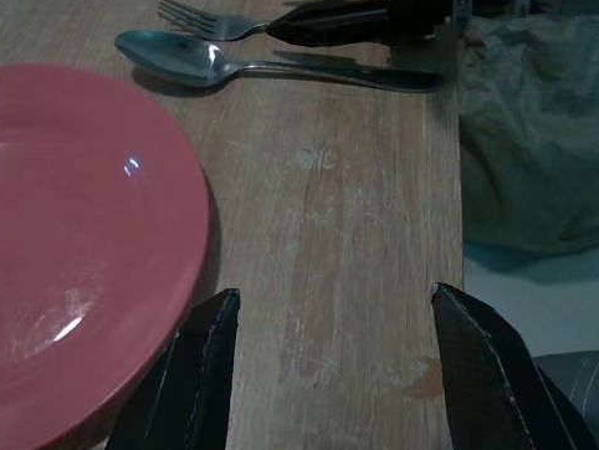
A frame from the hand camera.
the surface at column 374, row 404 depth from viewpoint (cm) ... 19.8
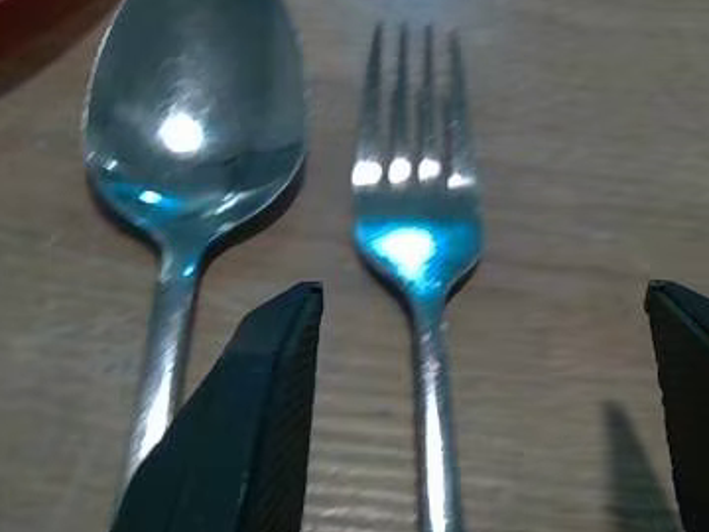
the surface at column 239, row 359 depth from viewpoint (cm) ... 8.4
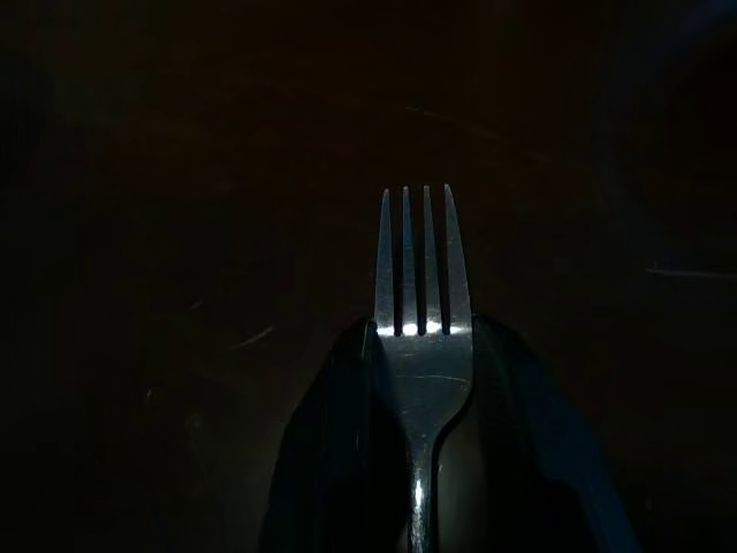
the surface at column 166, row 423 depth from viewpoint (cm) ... 10.5
